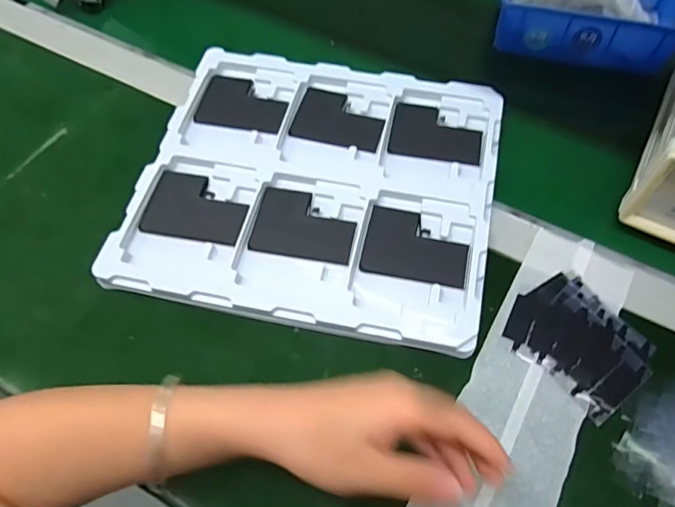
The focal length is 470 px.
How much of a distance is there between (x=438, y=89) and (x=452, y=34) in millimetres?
343

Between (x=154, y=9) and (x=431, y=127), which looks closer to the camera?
(x=431, y=127)

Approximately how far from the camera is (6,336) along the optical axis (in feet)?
1.297

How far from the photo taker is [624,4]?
19.99 inches

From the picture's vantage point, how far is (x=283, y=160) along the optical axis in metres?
0.453

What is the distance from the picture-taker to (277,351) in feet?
1.245

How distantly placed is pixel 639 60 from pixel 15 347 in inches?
25.59

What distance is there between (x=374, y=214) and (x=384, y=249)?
35 millimetres

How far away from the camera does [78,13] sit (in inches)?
24.00

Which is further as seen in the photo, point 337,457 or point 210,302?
point 210,302

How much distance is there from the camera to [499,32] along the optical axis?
1.699ft

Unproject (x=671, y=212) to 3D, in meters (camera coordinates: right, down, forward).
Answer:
(0.280, -0.035, 0.371)

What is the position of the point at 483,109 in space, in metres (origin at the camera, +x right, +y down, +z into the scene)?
(0.148, -0.145, 0.465)

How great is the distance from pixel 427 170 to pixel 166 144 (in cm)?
25.2

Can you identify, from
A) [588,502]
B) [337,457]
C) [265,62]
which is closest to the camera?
[337,457]

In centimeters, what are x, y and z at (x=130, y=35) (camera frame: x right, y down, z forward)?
(-26.7, -28.4, 64.2)

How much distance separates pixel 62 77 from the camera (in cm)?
54.6

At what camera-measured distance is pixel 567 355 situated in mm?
357

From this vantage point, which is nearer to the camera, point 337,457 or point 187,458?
point 337,457

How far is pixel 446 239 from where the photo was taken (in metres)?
0.408

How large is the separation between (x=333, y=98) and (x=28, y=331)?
0.346 meters

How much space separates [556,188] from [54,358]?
60.4 cm

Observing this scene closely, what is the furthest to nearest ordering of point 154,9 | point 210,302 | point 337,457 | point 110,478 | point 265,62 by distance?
point 154,9 → point 265,62 → point 210,302 → point 110,478 → point 337,457
